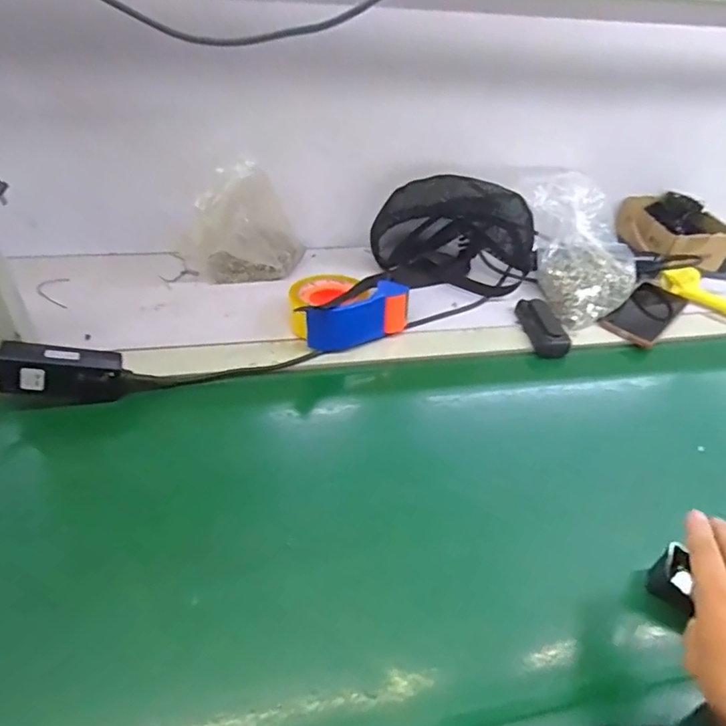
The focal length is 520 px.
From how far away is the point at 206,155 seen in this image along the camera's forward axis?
107.1cm

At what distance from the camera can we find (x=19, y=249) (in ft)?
2.662

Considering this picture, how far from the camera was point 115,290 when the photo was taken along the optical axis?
2.470ft

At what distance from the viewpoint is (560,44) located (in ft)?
3.296

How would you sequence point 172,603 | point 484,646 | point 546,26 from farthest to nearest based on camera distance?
1. point 546,26
2. point 484,646
3. point 172,603

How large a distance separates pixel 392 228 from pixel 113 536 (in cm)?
59.5

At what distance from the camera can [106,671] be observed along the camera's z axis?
0.693m

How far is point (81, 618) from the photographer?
67.8cm

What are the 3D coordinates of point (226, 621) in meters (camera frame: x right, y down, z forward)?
(-0.207, 0.394, 0.789)

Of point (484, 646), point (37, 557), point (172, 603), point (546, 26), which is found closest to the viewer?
point (37, 557)

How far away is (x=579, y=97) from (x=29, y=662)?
1.323 m

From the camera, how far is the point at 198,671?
755 millimetres

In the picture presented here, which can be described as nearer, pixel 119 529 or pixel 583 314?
pixel 119 529

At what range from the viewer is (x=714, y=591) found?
36.0 centimetres

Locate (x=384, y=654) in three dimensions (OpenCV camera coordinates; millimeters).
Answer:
(36, 481, 855)

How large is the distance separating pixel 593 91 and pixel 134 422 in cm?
106.2

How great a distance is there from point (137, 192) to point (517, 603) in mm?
999

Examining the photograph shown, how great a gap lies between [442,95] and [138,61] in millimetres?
555

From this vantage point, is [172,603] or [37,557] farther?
[172,603]

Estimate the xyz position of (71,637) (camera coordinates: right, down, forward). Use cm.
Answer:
(-37.8, 35.5, 67.1)

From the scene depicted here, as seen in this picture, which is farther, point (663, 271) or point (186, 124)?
point (186, 124)

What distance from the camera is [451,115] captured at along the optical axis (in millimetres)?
1064

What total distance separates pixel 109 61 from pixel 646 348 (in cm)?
91.2
